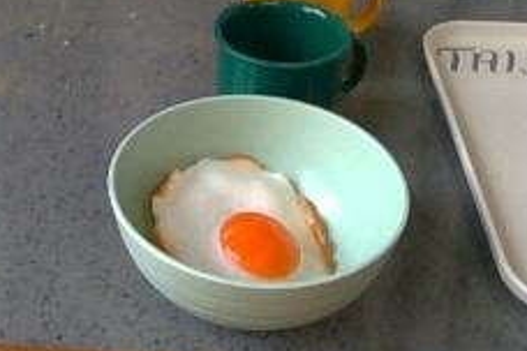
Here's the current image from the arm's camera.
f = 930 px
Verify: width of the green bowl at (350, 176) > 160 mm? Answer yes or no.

No

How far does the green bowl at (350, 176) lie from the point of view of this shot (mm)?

It's roughly 431 mm from the lens.

